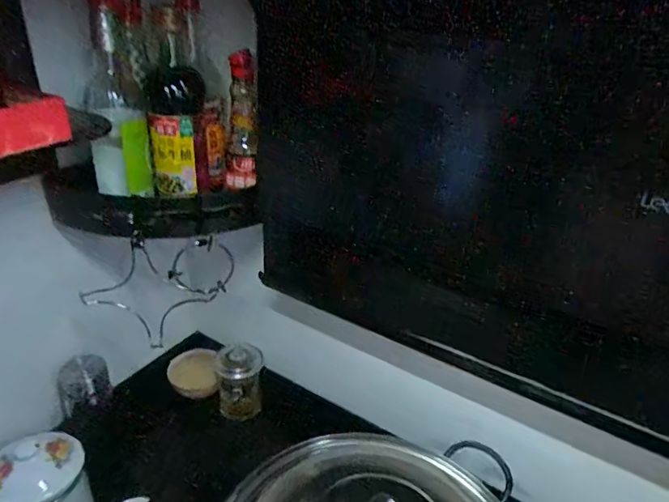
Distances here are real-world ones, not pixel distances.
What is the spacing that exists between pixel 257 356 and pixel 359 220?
339mm

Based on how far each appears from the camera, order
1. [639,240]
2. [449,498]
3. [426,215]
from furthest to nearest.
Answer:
[426,215] > [639,240] > [449,498]

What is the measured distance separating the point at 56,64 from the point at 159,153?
23.0cm

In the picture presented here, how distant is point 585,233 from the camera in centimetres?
68.7

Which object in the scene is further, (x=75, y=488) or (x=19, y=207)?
(x=75, y=488)

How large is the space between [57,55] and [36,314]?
0.405 meters

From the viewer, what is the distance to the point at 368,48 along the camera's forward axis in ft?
2.234

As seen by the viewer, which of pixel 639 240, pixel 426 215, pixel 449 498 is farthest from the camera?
pixel 426 215

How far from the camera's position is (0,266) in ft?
2.203

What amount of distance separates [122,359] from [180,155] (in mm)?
483

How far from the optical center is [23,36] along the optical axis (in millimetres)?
640

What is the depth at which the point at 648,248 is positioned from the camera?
65.0cm

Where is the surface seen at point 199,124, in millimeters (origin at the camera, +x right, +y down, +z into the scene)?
(-185, -173, 679)

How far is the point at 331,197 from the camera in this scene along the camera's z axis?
754 millimetres

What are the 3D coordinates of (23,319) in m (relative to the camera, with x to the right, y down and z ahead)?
(-0.492, 0.108, 0.784)

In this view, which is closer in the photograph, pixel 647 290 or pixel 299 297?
pixel 647 290

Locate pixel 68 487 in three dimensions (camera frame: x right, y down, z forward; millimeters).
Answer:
(-370, 330, 690)

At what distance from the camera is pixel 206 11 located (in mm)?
666

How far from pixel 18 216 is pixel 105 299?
157mm

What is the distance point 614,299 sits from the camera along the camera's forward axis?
2.205 ft

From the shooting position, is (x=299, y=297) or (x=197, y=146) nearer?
(x=197, y=146)

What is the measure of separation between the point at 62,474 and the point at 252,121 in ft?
1.809

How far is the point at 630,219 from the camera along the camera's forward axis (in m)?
0.659
